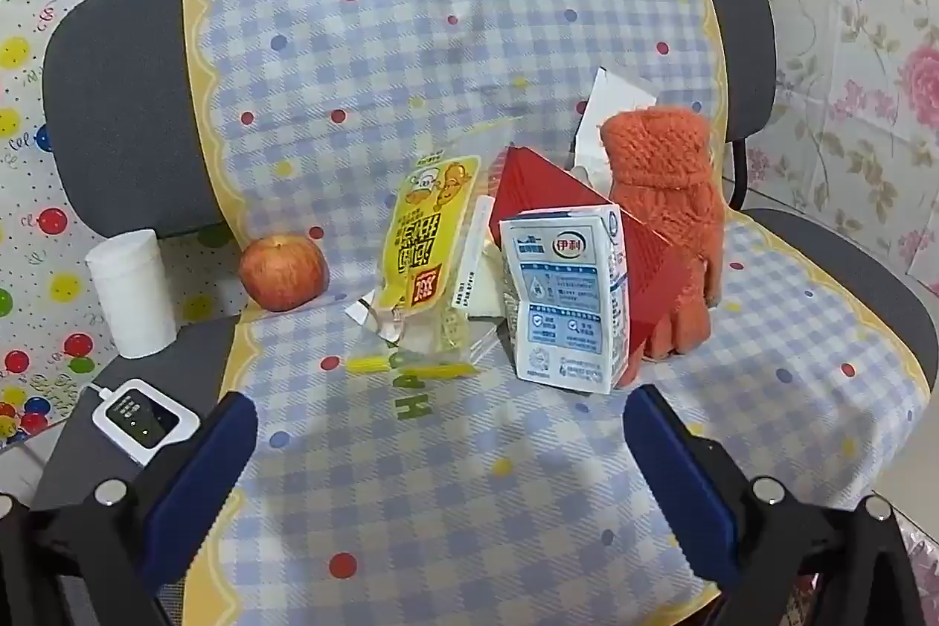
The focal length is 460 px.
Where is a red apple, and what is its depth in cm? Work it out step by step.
Location: (281, 269)
Edge pixels: (245, 289), (320, 251)
Size in pixels = sqrt((320 - 245)^2 + (289 - 251)^2) = 84 px
Actual size ≈ 7.8 cm
Depth = focal length * actual size / size in pixels = 460 * 7.8 / 84 = 42.7 cm
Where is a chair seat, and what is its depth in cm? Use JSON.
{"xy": [831, 256], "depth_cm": 37.5}
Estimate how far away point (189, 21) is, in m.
0.332
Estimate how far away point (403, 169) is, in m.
0.422
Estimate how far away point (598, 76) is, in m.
0.427
